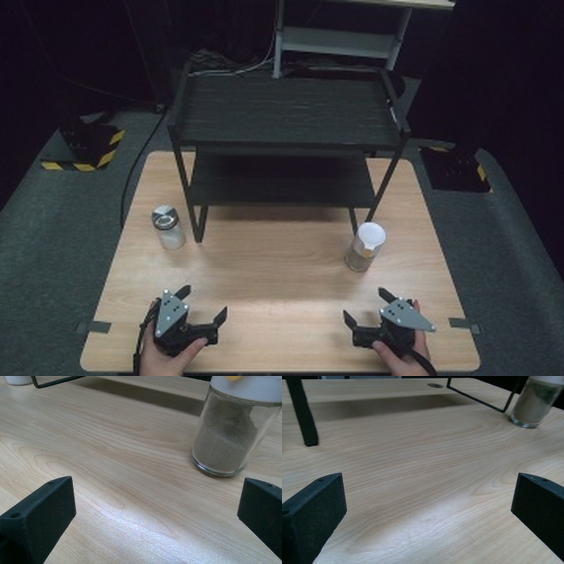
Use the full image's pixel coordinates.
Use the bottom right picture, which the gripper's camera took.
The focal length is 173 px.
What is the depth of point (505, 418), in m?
0.408
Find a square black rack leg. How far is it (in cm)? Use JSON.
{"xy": [303, 412], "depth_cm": 19.8}
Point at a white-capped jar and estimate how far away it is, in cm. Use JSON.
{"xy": [534, 400], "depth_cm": 34.5}
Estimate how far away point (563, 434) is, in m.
0.371
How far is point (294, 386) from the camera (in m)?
0.181
